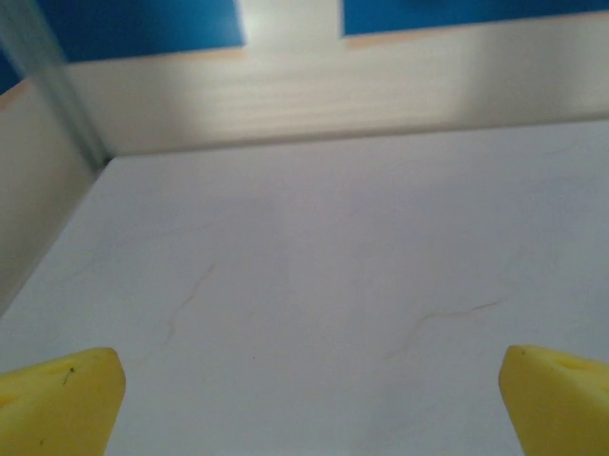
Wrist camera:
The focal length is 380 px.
Q1. The spot at pixel (346, 142) vs the spot at pixel (229, 396): is the first one nearer the camera?
[A] Yes [B] No
A1. [B] No

Q2. The spot at pixel (562, 222) vs the spot at pixel (321, 383): is the first one nearer the camera?
[A] Yes [B] No
A2. [B] No

Q3. The spot at pixel (351, 264) vs the spot at pixel (160, 215): is the first one nearer the camera?
[A] No [B] Yes
A3. [B] Yes

Q4. If you measured straight from the spot at pixel (321, 383) to the spot at pixel (160, 215) with a ruler, what would you get?
[A] 467 mm [B] 288 mm [C] 178 mm [D] 110 mm
A4. [B] 288 mm

Q5. The spot at pixel (297, 247) is how far from the camera?
[A] 794 mm [B] 558 mm [C] 392 mm
A5. [C] 392 mm

Q6. How far is the spot at pixel (351, 264) from the spot at pixel (346, 142)?
[A] 150 mm [B] 224 mm [C] 100 mm
A6. [B] 224 mm

